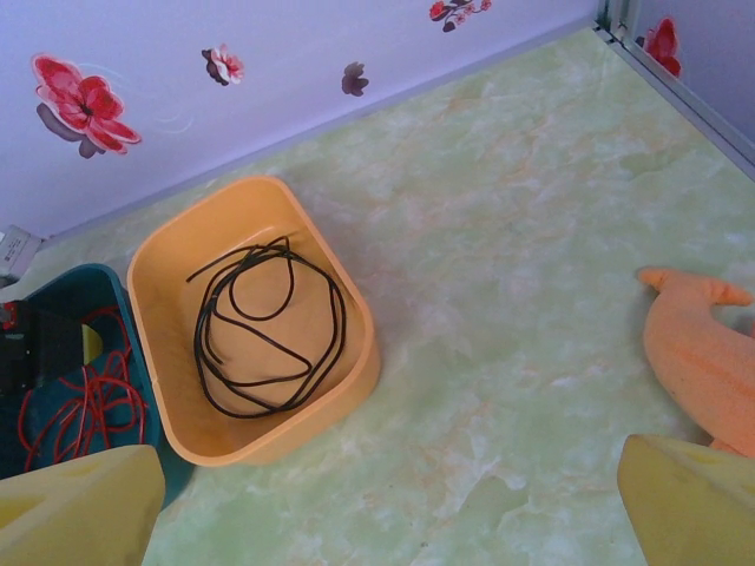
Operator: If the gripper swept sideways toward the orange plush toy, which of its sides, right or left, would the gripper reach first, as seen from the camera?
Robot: left
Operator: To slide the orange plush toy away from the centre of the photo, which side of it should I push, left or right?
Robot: left
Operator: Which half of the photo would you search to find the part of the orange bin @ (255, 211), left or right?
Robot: left
